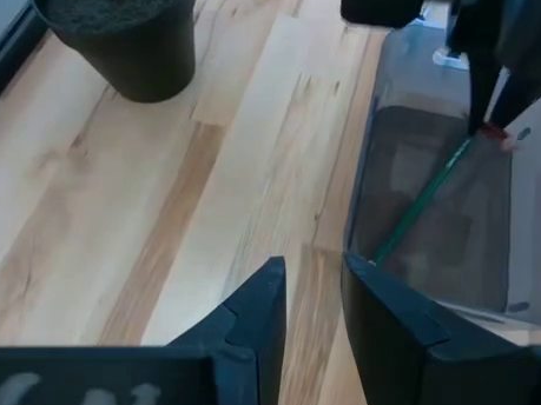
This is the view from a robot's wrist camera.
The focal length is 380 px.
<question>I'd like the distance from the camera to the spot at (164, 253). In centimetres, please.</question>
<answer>roughly 30.0cm</answer>
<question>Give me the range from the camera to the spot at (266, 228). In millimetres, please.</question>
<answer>roughly 305mm</answer>
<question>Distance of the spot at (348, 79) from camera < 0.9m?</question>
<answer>yes</answer>
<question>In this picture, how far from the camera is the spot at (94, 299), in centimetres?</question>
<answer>roughly 28.7cm</answer>
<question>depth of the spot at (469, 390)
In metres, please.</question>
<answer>roughly 0.046m</answer>
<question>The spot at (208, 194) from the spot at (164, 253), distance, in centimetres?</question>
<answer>roughly 5.9cm</answer>
